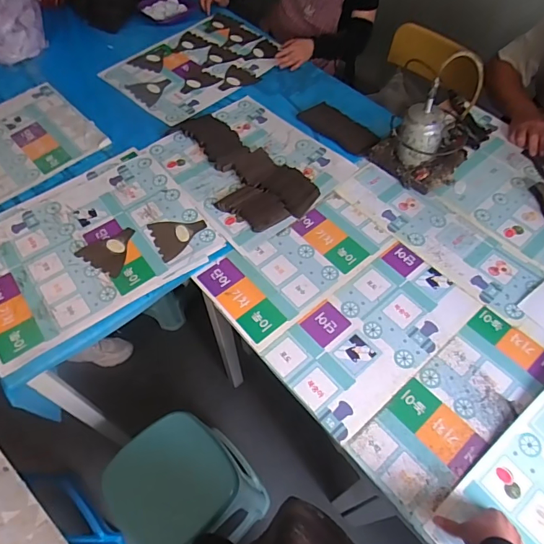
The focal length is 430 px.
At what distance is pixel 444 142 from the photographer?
3.599ft

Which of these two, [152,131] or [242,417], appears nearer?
[152,131]

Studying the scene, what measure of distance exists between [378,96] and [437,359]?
102.0 cm

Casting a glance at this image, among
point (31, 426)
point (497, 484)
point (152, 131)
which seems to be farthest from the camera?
point (31, 426)

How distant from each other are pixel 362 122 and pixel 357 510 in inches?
44.56

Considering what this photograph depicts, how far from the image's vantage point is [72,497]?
4.012ft

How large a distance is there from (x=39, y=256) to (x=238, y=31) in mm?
973

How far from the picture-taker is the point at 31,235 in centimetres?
101.5

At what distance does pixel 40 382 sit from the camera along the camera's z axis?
3.434 feet

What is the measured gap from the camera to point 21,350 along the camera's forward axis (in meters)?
0.87

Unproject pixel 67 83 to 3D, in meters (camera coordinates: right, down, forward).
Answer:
(-0.628, -0.577, 1.326)

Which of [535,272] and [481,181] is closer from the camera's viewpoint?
[535,272]

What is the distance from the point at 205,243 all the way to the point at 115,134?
0.46 metres

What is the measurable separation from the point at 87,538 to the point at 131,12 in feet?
5.36

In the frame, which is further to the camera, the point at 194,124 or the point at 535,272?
the point at 194,124

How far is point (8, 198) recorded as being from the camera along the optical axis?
108.6 centimetres

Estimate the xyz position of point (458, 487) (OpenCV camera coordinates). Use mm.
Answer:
(317, 368, 736)

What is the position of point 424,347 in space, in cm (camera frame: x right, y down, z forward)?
(30.9, 15.4, 87.8)

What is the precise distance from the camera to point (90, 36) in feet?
4.73

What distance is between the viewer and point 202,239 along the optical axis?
100.6 cm

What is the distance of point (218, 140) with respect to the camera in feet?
3.81

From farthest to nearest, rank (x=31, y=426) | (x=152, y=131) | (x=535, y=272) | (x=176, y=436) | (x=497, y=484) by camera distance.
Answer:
1. (x=31, y=426)
2. (x=152, y=131)
3. (x=176, y=436)
4. (x=535, y=272)
5. (x=497, y=484)

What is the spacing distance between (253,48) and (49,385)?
116.0cm
